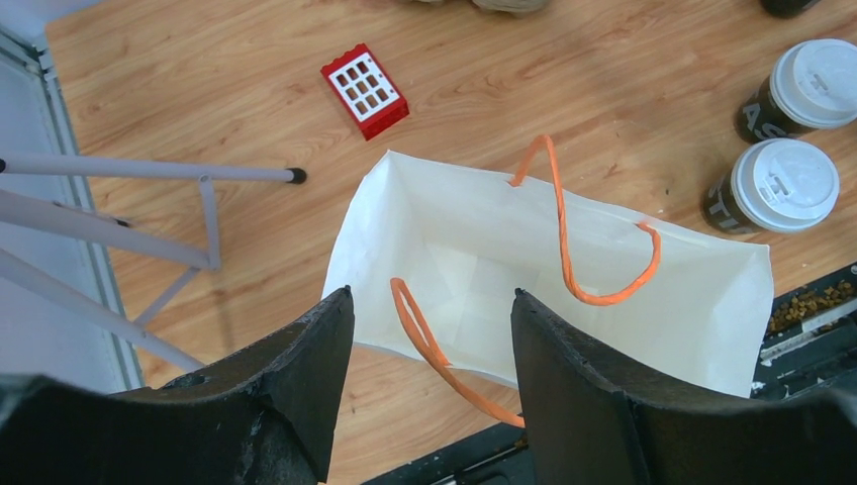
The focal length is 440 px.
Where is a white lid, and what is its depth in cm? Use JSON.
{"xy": [783, 174], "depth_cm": 39.9}
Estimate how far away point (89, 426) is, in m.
0.038
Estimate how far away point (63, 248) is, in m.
0.550
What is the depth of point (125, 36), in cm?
58.1
